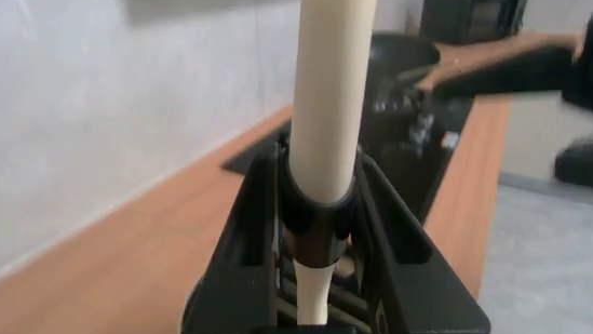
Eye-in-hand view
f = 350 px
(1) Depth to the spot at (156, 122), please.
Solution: about 661 mm
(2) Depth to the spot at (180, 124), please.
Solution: about 724 mm
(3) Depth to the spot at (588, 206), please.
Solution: about 1870 mm
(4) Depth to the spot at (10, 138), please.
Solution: about 450 mm
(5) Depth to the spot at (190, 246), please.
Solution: about 514 mm
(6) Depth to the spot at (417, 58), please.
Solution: about 1018 mm
